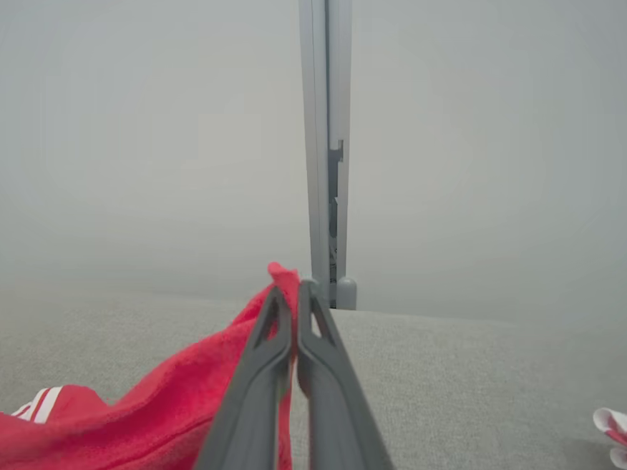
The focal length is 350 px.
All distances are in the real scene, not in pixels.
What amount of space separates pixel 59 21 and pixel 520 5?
0.706 metres

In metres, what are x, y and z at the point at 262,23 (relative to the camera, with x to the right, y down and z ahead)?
(-0.077, -0.316, 0.543)

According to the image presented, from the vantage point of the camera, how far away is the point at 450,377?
30.4 centimetres

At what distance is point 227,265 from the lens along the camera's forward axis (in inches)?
28.50

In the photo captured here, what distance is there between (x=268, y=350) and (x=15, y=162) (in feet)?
2.939

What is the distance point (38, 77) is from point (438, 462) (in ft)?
2.739

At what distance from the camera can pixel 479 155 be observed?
1.877 feet

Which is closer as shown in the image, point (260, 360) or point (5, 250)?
point (260, 360)

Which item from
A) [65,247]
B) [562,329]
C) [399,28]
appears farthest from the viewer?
[65,247]

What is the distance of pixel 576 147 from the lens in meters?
0.544

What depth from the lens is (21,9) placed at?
1.890 ft

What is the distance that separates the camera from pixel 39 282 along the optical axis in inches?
32.41

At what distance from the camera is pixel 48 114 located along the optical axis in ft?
2.125

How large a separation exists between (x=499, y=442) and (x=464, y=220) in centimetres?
42.8

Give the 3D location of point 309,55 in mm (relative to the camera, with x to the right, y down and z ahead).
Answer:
(-7, -271, 553)

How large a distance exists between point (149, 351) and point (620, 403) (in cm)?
41.1

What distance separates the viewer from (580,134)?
53.6cm

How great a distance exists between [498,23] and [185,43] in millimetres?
458

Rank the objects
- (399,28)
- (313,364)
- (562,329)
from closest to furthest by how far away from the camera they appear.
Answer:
(313,364), (562,329), (399,28)

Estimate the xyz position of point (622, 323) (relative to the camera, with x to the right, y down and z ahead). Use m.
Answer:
(0.553, 0.159, 0.637)

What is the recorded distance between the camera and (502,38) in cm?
50.8

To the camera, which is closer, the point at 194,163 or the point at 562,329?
the point at 562,329

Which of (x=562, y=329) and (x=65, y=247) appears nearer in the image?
(x=562, y=329)
